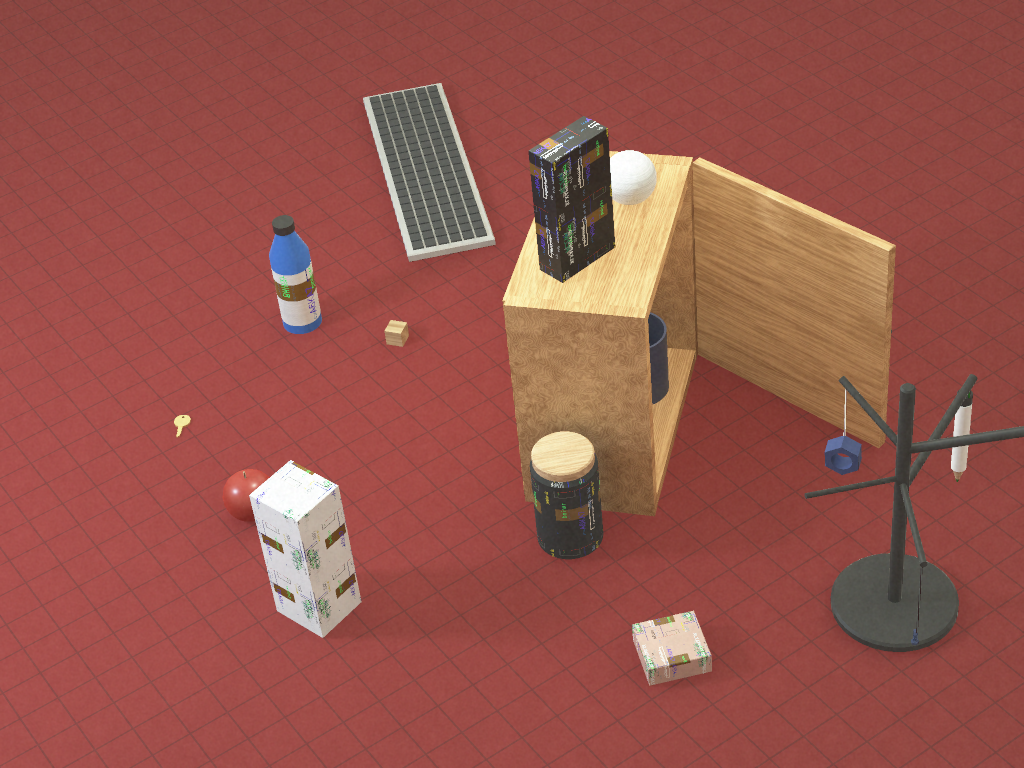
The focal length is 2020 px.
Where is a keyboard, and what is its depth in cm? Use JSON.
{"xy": [427, 173], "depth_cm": 309.6}
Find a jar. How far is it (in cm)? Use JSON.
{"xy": [566, 495], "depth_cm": 241.1}
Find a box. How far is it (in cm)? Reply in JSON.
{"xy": [572, 198], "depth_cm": 231.9}
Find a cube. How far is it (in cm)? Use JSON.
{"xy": [396, 333], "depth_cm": 280.8}
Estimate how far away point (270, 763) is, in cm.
229.6
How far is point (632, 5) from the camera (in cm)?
344.0
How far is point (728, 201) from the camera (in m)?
2.53
